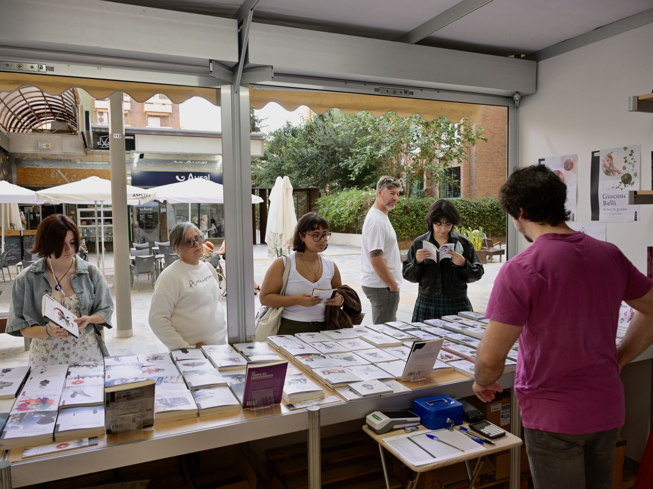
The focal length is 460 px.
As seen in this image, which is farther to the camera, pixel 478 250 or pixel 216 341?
pixel 478 250

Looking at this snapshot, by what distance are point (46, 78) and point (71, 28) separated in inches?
15.8

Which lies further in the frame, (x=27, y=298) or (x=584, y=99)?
(x=584, y=99)

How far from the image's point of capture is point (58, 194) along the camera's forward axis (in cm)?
671

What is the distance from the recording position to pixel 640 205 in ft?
10.4

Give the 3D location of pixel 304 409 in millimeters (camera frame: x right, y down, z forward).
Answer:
(-94, 710, 1974)

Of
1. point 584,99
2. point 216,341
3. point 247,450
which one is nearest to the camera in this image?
point 247,450

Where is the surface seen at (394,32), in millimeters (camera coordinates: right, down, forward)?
(491, -1541, 3346)

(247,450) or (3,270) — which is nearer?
(247,450)

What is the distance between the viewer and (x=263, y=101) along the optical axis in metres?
3.26

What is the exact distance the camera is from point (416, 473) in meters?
2.39

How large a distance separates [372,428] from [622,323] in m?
2.18

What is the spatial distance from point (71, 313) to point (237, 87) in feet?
5.54

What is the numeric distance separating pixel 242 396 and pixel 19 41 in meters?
2.14

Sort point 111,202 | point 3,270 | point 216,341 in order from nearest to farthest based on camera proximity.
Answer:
point 216,341
point 111,202
point 3,270

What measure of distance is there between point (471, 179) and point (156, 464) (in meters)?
20.3

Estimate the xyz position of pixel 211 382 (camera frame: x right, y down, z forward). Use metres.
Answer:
(-0.54, 0.65, 2.16)

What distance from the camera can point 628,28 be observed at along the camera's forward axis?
3174 mm

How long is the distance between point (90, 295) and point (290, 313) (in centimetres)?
124

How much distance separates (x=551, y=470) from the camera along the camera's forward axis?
1.58 meters

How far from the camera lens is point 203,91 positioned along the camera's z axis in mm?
3011

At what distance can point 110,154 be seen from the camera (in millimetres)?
6005

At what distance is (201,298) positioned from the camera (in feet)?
9.45
